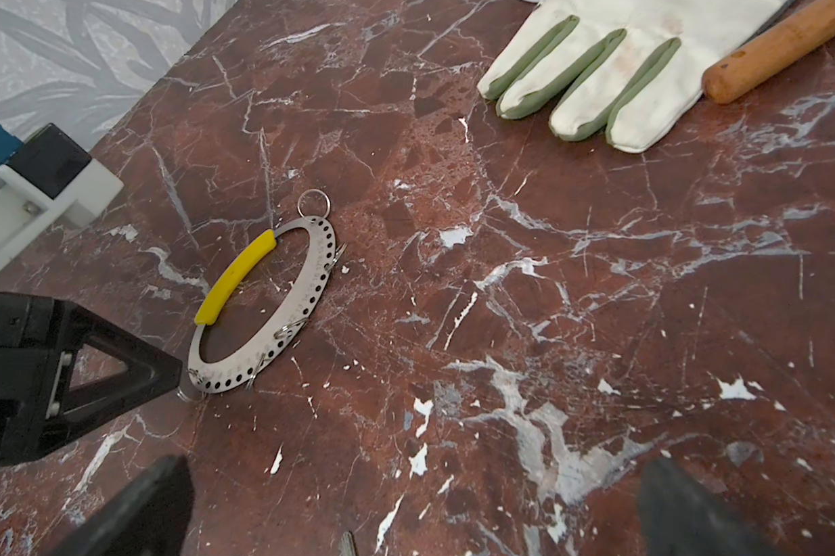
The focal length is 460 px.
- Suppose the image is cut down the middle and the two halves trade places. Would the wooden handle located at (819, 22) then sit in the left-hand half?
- yes
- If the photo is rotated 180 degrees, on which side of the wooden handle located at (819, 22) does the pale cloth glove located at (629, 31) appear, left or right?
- right
